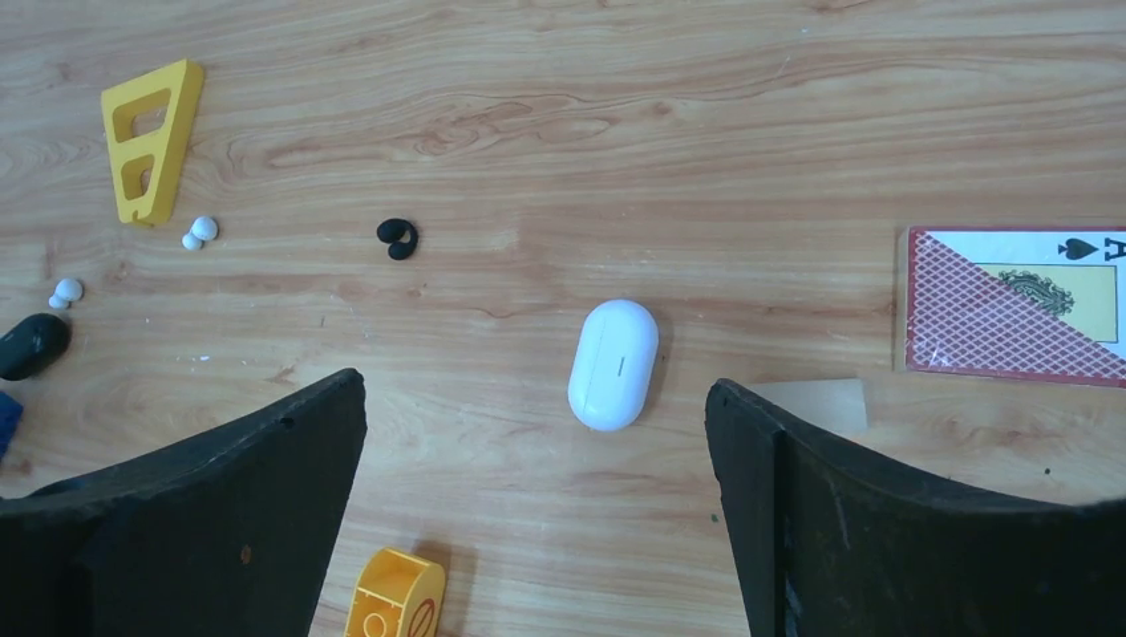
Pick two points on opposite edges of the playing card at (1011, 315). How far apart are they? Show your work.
True span ≈ 6.2 cm
Edges: (1011, 230), (1011, 377)
Span in the image = 377 − 230 = 147 px
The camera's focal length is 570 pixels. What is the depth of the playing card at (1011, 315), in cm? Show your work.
Depth = focal length × true span / span in the image = 570 × 6.2 / 147 = 24.0 cm
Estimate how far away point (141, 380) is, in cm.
42.2
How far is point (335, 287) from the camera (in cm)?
37.6
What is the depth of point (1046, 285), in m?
0.232
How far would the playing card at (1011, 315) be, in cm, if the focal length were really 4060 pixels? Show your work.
Depth = focal length × true span / span in the image = 4060 × 6.2 / 147 = 171.2 cm
